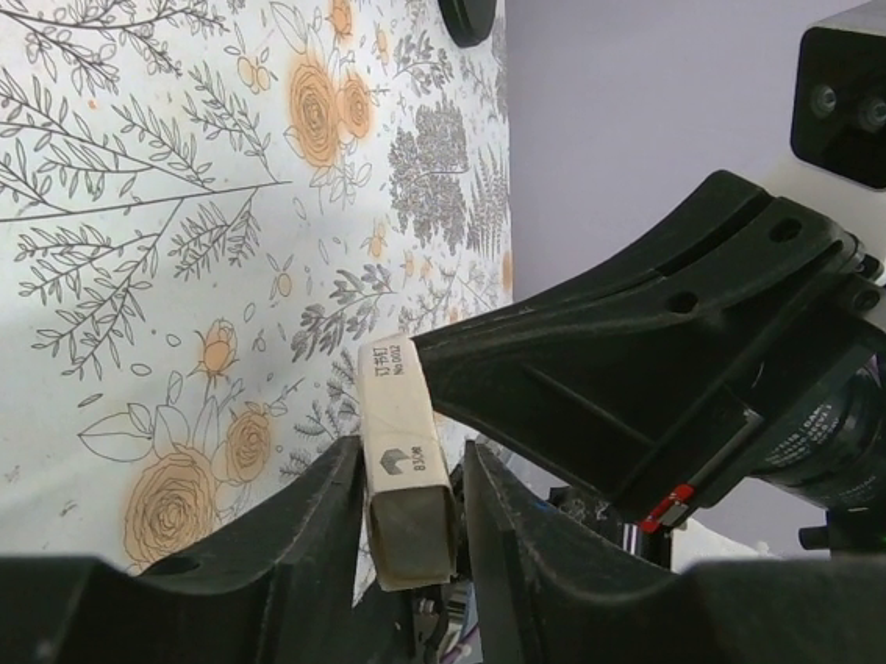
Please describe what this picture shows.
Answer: A small pale box with Chinese lettering is held by black gripper fingers, while another black robotic gripper touches it above a white surface patterned with orange flowers and grey leaves.
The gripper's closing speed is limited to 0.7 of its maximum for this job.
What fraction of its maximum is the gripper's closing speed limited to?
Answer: 0.7 of its maximum
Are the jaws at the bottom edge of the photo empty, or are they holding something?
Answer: They are holding something.
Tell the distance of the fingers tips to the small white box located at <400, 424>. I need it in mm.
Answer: 16
